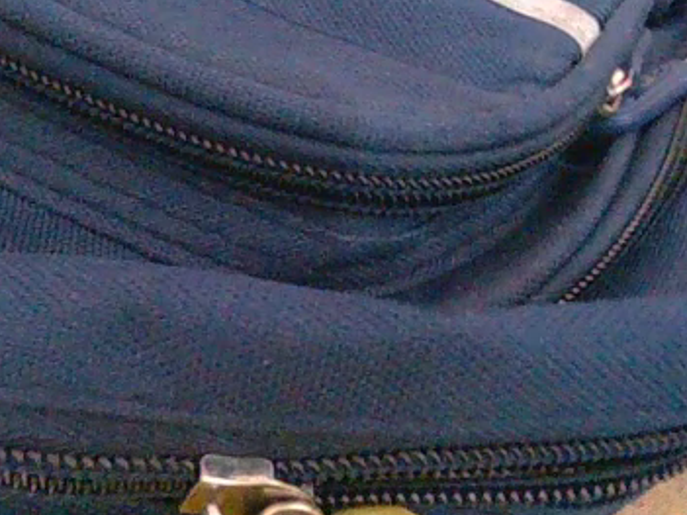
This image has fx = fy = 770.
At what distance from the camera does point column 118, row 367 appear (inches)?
Approx. 2.9 inches

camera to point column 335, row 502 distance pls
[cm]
Approx. 8.6 centimeters

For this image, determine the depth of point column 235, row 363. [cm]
Approx. 7.7 centimeters

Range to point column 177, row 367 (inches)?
Approx. 3.0 inches

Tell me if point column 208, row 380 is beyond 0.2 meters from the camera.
No

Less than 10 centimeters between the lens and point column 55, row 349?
Yes

